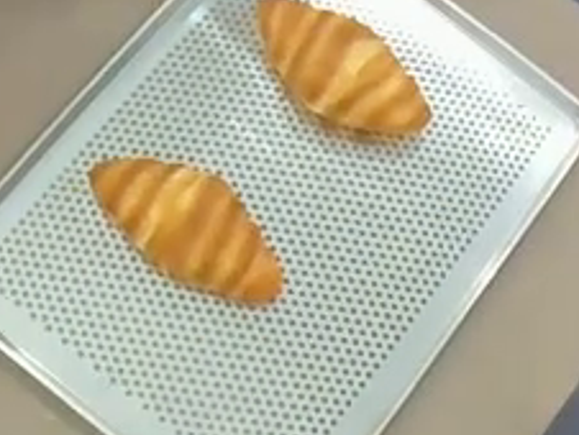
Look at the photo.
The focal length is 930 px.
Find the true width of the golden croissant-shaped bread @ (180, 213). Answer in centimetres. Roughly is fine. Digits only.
7

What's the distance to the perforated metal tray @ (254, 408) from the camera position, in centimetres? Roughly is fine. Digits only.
61

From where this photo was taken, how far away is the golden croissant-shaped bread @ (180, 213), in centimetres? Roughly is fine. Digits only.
59

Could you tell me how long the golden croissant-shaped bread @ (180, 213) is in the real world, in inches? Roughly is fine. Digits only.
5

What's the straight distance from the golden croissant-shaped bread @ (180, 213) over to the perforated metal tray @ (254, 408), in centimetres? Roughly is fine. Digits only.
14

